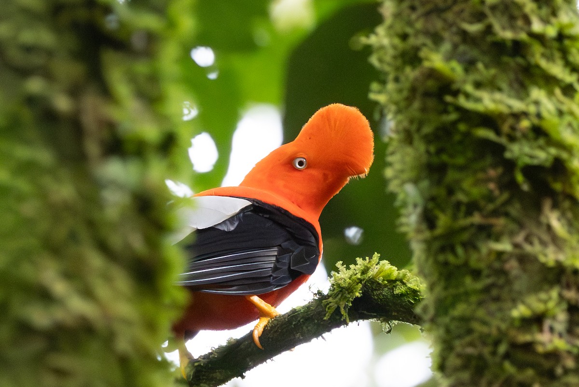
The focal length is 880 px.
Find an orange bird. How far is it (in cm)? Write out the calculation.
Pixel: (268, 227)
Edge pixels: (180, 356), (356, 108)
Size in the image = √((356 − 180)² + (356 − 108)²) = 304 px
Real size ≈ 24.0 cm
Depth = focal length × real size / size in the image = 880 × 24.0 / 304 = 69.5 cm
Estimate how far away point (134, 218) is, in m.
0.331
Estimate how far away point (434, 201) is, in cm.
38.7
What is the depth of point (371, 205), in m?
0.589
